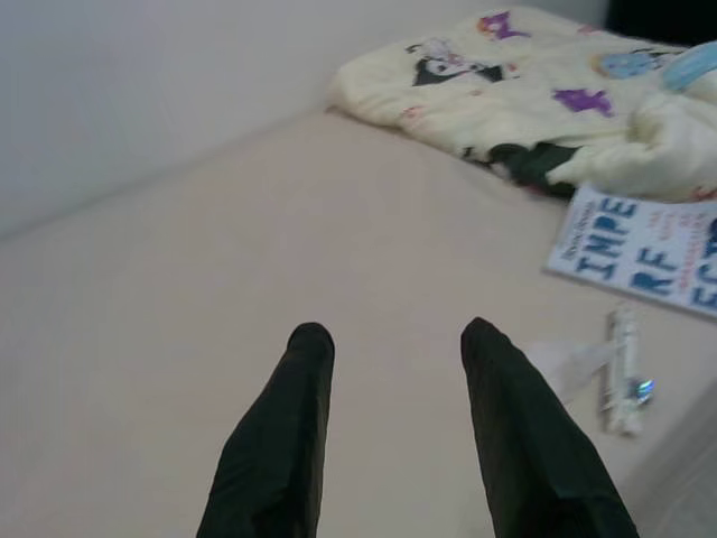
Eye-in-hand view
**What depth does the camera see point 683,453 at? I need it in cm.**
From where the picture was taken, point 683,453 is about 41.0 cm away.

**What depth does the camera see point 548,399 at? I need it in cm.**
The range from the camera to point 548,399 is 7.5 cm.

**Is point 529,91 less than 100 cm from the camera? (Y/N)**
Y

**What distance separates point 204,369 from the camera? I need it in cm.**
Point 204,369 sits 51.2 cm from the camera.

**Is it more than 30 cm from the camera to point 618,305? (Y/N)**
Y

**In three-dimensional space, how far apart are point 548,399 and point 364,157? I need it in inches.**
Going straight from point 548,399 to point 364,157 covers 30.2 in.

